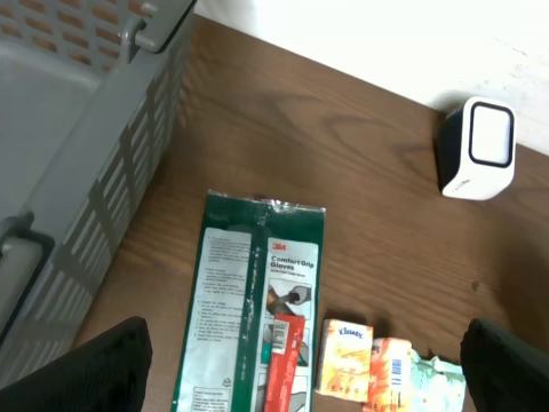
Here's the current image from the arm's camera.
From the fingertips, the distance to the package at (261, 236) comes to 33 cm.
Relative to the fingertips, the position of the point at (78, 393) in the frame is lower.
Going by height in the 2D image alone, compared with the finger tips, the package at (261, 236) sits higher.
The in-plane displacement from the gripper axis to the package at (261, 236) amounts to 5 cm left and 14 cm down.
